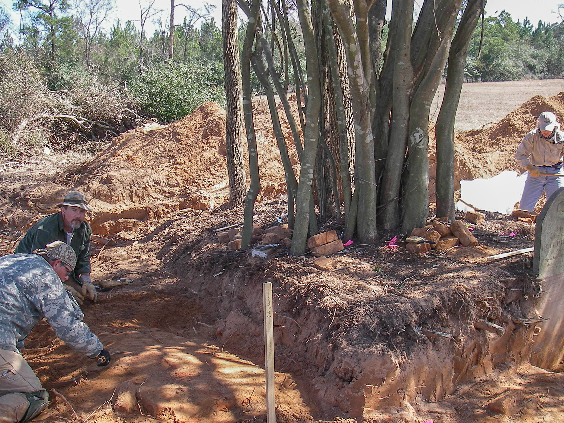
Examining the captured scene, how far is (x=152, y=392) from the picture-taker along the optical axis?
3351 millimetres

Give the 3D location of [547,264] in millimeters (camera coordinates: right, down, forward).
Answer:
(2647, 534, 4518)

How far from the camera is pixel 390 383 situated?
339 cm

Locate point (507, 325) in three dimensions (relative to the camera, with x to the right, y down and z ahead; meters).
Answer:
(2.16, 1.09, 4.32)

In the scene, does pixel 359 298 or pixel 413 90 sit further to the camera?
pixel 413 90

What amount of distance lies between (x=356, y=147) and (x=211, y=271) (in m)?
2.20

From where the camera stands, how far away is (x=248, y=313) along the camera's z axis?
4.60 meters

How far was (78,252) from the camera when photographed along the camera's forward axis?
5.02 meters

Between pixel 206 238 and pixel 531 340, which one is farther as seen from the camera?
pixel 206 238

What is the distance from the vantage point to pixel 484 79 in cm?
3265

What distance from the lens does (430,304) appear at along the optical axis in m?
3.87

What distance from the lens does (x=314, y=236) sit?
4.84 m

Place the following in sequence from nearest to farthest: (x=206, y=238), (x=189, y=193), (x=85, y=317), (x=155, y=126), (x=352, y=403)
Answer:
(x=352, y=403) < (x=85, y=317) < (x=206, y=238) < (x=189, y=193) < (x=155, y=126)

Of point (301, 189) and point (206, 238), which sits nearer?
point (301, 189)

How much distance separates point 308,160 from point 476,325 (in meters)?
2.27

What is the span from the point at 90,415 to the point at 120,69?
23248mm

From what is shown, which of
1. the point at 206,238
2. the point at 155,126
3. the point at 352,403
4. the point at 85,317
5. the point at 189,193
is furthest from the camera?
the point at 155,126

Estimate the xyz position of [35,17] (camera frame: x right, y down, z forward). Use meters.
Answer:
(-14.45, -11.38, 26.78)

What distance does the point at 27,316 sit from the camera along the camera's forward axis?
137 inches

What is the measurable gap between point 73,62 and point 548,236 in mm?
25187

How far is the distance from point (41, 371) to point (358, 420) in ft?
8.70

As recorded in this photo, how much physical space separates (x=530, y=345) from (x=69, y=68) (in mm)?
22179

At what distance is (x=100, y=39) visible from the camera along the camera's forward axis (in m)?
32.9
